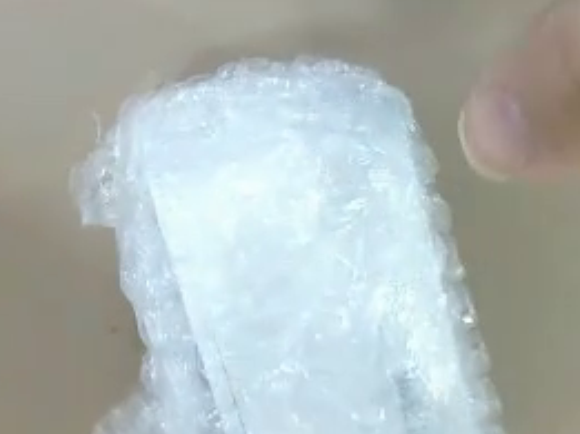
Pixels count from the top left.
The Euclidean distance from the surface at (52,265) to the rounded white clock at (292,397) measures 4.4in.
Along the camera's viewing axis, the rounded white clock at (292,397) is 5.5in out.
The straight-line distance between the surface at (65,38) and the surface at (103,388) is 4.0in.
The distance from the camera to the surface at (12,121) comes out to 8.7in.
